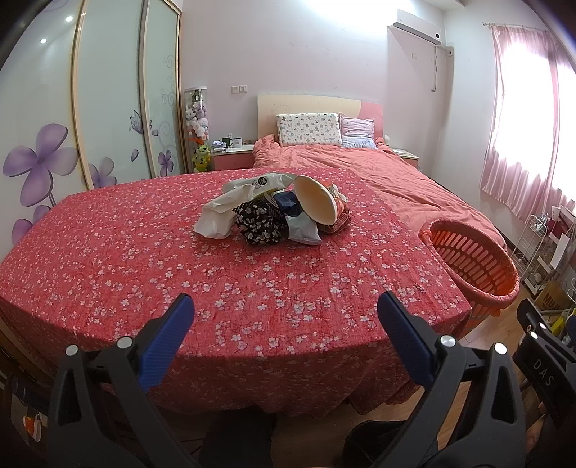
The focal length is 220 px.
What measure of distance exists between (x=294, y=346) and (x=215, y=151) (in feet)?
7.129

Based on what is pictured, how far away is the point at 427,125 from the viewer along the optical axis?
2413mm

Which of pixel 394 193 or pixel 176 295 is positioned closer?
pixel 176 295

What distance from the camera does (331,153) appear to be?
1.903m

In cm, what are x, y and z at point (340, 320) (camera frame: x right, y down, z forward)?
(6.0, 9.7, 23.4)

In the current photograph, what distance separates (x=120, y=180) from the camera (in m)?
1.118

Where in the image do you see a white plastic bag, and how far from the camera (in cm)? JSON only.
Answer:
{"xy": [220, 212], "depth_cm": 34.4}

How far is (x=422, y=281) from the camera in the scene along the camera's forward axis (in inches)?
11.02

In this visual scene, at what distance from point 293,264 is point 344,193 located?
0.291 metres

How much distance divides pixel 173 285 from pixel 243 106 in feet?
7.831

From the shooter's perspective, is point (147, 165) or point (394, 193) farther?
point (147, 165)

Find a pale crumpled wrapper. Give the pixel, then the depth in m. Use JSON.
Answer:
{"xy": [304, 229], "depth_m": 0.329}

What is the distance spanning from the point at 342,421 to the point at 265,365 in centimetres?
73.5

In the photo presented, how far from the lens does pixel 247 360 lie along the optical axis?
0.649 ft

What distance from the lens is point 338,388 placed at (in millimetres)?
271

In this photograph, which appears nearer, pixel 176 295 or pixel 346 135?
pixel 176 295

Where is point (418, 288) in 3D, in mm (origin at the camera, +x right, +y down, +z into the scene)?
(186, 75, 269)

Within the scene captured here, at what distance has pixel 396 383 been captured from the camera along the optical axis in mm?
322

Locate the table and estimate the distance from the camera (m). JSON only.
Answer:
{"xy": [144, 274], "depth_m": 0.280}

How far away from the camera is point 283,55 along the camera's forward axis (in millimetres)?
1833

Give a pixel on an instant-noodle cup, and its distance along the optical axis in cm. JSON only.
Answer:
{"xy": [319, 203], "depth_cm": 33.0}
